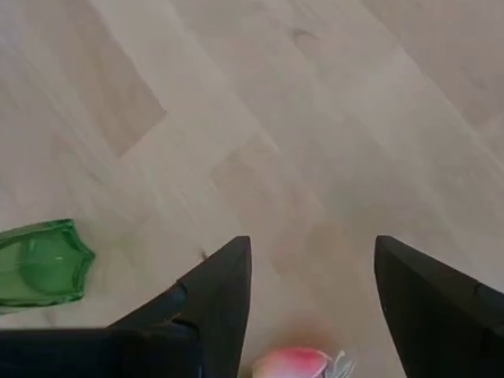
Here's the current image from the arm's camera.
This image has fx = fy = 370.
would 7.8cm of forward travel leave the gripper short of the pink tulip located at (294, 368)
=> No
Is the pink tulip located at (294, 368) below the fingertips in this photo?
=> Yes
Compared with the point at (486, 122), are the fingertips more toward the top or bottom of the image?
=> Bottom
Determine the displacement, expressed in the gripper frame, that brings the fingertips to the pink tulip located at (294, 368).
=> Left 0.2cm, down 10.5cm, forward 5.5cm
